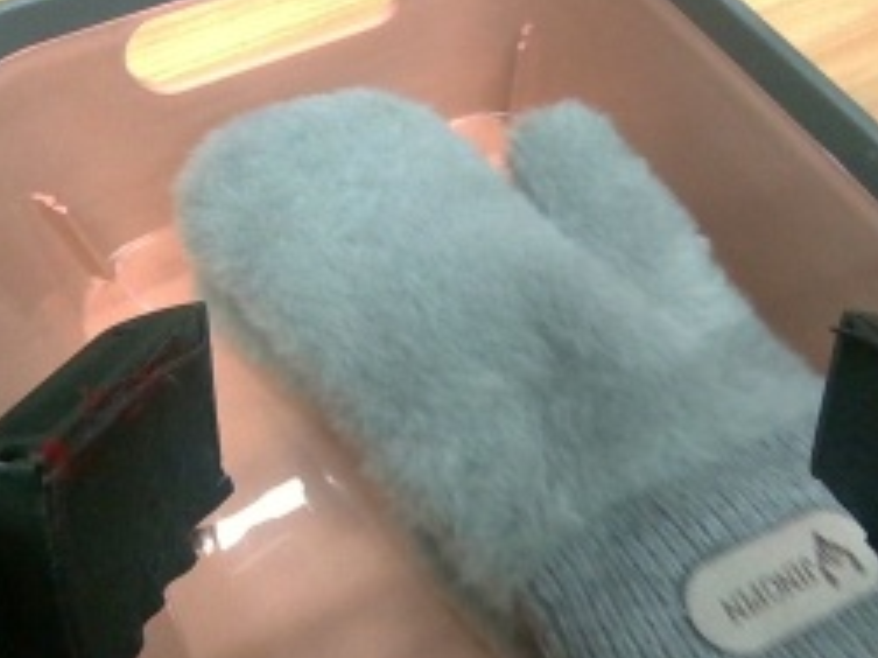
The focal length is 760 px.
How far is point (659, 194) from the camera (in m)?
0.20
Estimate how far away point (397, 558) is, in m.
0.20
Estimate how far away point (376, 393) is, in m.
0.16
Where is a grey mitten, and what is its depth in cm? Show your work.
Pixel: (515, 334)
Edges: (445, 560), (740, 296)
Span in pixels = √((740 − 445)² + (560 − 296)²) = 396 px
Actual span ≈ 9.2 cm
Depth = focal length × actual span ÷ span in pixels = 760 × 9.2 ÷ 396 = 17.7 cm
